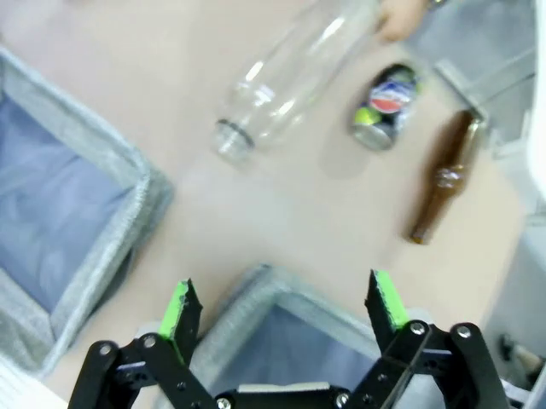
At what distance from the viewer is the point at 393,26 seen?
1.116ft

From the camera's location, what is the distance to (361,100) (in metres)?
0.350

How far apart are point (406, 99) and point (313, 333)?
27.2cm

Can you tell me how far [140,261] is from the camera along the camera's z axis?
0.933ft

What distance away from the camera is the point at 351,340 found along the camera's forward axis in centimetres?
31.1

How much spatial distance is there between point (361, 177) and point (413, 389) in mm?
267

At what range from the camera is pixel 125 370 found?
86 millimetres

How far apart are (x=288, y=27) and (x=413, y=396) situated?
47.6 cm

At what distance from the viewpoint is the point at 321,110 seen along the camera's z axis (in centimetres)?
33.7

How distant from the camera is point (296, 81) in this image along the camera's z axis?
33.3cm

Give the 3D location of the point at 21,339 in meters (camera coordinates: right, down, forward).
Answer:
(-0.245, 0.126, 0.212)

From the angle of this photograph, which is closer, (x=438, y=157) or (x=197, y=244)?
(x=197, y=244)

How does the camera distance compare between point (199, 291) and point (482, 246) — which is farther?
point (482, 246)

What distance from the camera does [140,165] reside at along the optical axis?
19.3cm

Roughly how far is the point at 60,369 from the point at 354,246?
1.168ft

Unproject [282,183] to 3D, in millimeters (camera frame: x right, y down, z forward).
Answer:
(10, -28, 322)

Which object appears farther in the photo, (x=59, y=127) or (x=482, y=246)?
(x=482, y=246)
